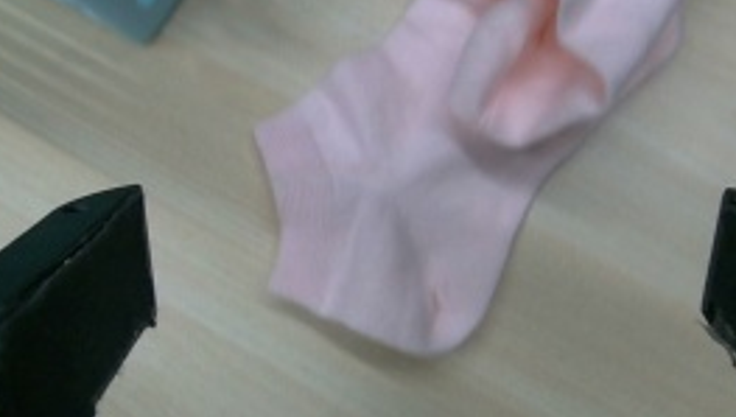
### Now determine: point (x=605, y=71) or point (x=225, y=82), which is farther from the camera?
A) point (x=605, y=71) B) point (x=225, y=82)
B) point (x=225, y=82)

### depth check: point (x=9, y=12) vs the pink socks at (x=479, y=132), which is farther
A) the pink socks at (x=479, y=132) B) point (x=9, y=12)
B) point (x=9, y=12)

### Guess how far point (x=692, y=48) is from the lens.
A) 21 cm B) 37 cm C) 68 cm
A) 21 cm

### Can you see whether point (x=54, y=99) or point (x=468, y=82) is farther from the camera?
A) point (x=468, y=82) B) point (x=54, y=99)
B) point (x=54, y=99)

